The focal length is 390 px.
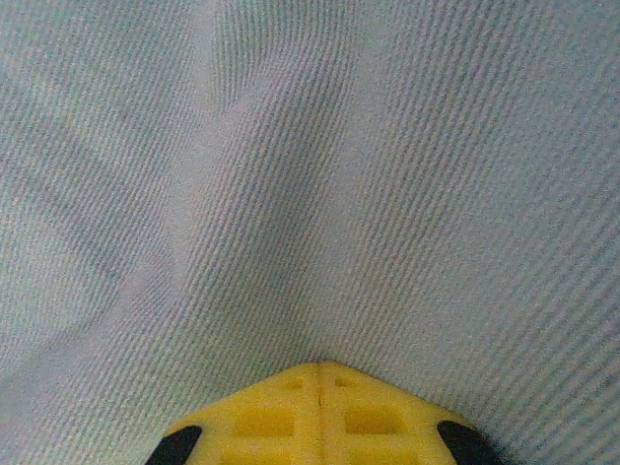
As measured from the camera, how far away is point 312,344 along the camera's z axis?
0.09 meters

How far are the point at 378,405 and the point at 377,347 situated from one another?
0.036 ft

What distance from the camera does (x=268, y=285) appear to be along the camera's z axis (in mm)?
84

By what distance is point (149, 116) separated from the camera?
0.10 meters

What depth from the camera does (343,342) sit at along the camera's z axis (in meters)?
0.08

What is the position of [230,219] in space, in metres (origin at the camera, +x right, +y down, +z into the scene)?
(-0.016, -0.003, 0.079)

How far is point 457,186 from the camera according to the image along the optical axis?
2.38 inches

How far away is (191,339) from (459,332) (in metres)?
0.06

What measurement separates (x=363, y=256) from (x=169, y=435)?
0.04 metres

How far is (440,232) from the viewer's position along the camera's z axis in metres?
0.06

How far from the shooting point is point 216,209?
0.08 meters

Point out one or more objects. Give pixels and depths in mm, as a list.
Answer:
- trousers (389, 173): 66 mm

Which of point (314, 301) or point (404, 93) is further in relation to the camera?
point (314, 301)

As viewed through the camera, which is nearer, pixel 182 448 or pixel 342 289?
pixel 182 448

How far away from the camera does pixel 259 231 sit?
8.0 cm

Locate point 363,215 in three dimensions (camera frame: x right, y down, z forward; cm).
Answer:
(1.0, -0.3, 7.2)

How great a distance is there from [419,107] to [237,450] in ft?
0.20
